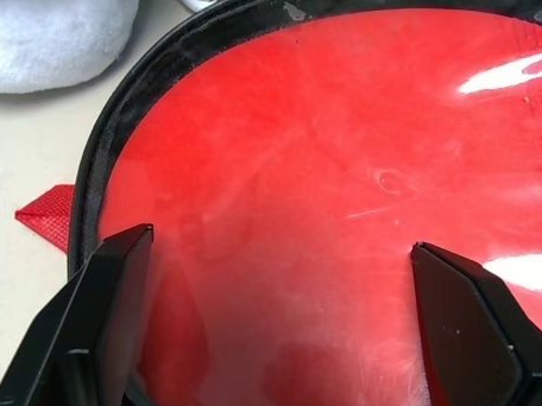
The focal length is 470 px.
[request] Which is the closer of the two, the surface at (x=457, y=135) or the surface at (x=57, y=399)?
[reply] The surface at (x=57, y=399).
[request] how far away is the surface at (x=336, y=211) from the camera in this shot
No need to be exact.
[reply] About 6 in.
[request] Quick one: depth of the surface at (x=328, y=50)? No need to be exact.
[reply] About 7 in.
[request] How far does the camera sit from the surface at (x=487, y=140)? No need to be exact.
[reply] About 6 in.
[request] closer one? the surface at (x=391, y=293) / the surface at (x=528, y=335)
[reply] The surface at (x=528, y=335).
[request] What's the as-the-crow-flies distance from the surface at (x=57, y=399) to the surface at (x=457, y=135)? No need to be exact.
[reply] About 6 in.
